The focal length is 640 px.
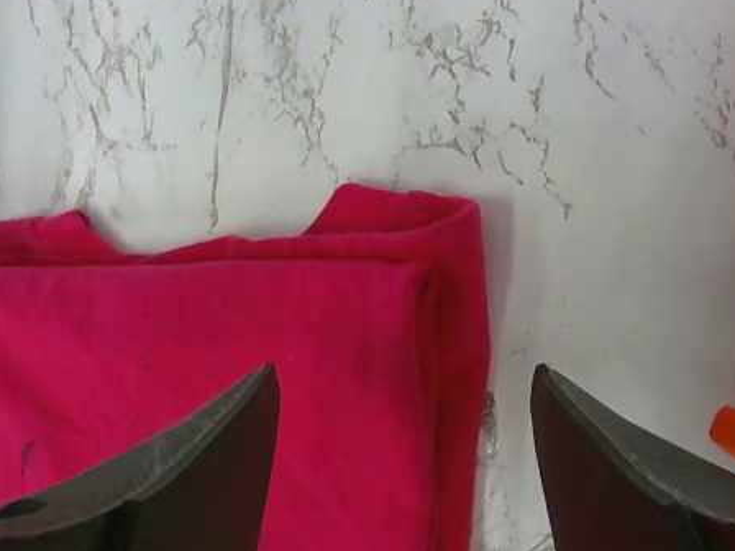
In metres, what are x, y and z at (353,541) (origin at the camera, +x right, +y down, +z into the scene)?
(-0.004, 0.073, 0.174)

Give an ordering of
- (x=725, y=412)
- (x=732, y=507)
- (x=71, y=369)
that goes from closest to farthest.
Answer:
1. (x=732, y=507)
2. (x=725, y=412)
3. (x=71, y=369)

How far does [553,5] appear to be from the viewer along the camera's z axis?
17.8 centimetres

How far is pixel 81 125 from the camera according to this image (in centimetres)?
27.7

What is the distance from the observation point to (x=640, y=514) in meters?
0.077

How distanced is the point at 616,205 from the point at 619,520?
102 millimetres

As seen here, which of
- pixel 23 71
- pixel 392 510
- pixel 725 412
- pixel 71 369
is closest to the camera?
pixel 725 412

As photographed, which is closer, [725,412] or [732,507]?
[732,507]

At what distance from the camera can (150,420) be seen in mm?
214

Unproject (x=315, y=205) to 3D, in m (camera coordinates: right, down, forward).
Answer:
(-0.017, -0.023, 0.216)

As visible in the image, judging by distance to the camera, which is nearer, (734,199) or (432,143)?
(734,199)

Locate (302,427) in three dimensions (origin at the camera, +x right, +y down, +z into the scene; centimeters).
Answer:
(-1.8, 4.4, 18.5)

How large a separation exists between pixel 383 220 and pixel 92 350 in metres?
0.115

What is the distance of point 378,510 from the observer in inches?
6.84

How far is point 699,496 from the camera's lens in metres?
0.073

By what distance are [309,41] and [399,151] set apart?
0.175ft

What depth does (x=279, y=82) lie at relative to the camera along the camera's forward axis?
22.5cm

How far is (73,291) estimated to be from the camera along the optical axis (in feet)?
0.778

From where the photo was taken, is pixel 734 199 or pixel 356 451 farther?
pixel 356 451

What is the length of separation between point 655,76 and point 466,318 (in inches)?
3.20

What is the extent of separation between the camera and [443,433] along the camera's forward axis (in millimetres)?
179

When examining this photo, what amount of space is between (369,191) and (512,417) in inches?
3.14
